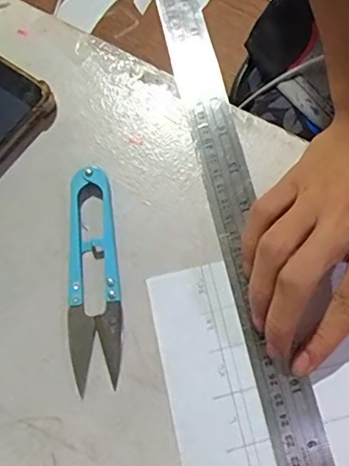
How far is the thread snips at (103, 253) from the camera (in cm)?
28.8
